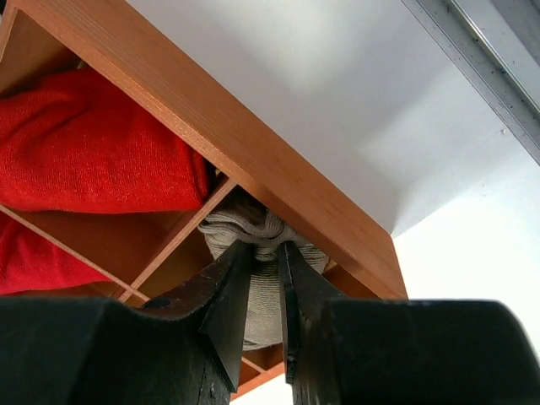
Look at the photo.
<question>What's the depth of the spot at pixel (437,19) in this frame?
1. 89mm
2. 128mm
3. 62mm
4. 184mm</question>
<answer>2. 128mm</answer>
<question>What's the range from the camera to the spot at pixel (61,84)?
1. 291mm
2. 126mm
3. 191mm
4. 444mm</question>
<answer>2. 126mm</answer>
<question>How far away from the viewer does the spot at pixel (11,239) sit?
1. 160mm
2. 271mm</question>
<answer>1. 160mm</answer>
